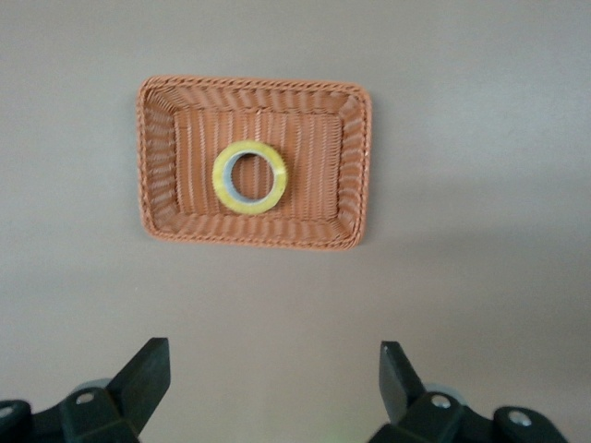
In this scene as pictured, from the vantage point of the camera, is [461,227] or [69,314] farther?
[69,314]

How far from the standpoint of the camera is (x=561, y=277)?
603 mm

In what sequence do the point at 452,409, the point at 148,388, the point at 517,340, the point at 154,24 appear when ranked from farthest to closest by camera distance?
the point at 517,340
the point at 154,24
the point at 148,388
the point at 452,409

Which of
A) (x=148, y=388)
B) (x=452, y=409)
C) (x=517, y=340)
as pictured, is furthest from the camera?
(x=517, y=340)

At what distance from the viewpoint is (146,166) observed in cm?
54.1

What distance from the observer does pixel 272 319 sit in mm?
635

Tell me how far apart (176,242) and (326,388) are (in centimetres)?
37.7

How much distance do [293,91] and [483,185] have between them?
34.1 centimetres

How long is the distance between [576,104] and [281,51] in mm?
471

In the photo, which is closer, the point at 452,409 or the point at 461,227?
the point at 452,409

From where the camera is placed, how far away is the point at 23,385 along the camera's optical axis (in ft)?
2.216

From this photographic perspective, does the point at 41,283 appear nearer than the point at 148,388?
No

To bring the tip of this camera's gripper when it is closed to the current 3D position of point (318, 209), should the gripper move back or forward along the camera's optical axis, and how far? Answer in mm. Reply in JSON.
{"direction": "forward", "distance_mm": 434}

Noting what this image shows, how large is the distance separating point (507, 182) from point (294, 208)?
1.153 ft

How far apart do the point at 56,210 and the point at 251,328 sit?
0.396m

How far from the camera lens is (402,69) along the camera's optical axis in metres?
0.556

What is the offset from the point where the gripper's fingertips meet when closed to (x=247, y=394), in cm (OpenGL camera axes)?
(-8.5, -25.2, -49.8)

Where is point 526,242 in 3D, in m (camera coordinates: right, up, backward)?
(0.383, -0.028, -0.595)

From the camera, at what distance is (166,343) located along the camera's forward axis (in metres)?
0.152

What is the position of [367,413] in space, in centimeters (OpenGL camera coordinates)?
(12.7, -34.7, -65.9)

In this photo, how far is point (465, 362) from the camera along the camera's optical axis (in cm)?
63.5

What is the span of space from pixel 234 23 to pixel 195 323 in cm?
50.6

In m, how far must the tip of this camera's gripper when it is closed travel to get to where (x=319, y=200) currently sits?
0.446

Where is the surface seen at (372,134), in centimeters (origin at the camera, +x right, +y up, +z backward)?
(11.9, 14.7, -57.5)

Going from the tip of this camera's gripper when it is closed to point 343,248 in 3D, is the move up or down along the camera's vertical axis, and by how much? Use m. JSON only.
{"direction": "up", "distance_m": 0.027}

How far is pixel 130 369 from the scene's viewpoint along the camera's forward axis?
12.1 centimetres

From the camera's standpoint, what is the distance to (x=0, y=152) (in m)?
0.601
